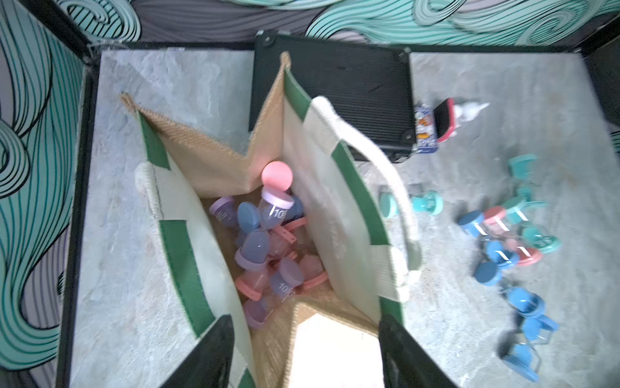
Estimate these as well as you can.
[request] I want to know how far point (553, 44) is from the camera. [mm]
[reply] 574 mm
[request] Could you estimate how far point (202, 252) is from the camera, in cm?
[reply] 18.0 cm
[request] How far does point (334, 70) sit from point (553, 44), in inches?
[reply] 25.5 in
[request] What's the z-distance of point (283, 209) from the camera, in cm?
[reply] 28.1 cm
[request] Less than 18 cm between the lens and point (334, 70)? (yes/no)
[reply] No
